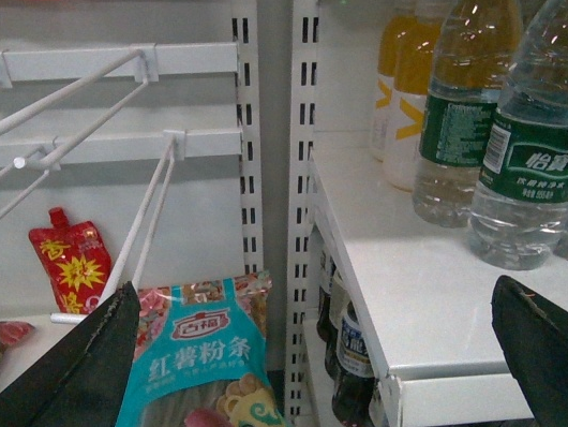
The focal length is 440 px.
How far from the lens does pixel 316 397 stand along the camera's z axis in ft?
1.912

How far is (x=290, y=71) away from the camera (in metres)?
0.514

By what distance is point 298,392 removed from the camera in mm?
794

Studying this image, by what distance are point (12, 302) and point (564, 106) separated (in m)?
0.694

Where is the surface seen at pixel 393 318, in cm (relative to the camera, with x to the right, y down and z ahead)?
(7.4, 7.1, 29.4)

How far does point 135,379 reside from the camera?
51.5 centimetres

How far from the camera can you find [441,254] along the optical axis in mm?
357

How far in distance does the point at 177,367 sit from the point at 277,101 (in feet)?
1.125

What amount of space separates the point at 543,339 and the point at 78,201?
1.833ft

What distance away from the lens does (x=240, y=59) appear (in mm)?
494

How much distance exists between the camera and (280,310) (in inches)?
28.07

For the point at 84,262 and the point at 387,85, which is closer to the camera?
the point at 387,85

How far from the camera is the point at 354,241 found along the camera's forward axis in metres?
0.373

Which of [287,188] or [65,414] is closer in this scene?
[65,414]

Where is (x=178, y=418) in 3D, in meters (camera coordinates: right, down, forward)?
(-0.111, 0.216, 0.452)

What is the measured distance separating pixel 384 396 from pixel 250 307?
341 mm

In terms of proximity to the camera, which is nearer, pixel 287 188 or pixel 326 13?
pixel 326 13

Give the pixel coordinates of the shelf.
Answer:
[426,295]
